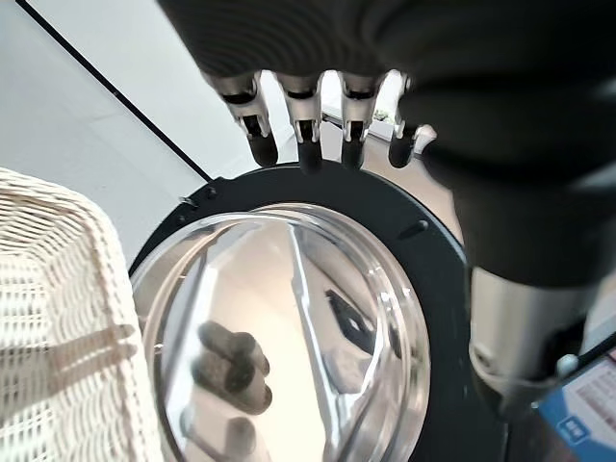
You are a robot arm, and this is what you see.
<question>Find the distance between the spot at <171, 17> and the camera. Measure in inches.</question>
<answer>About 2.7 in.</answer>
<question>Which is the more faraway one, the spot at <76, 308> or the spot at <368, 85>?</question>
<answer>The spot at <76, 308>.</answer>
<question>Roughly how much farther back than the spot at <508, 273> is the spot at <19, 395>? Measure in inches.</question>
<answer>About 6.0 in.</answer>
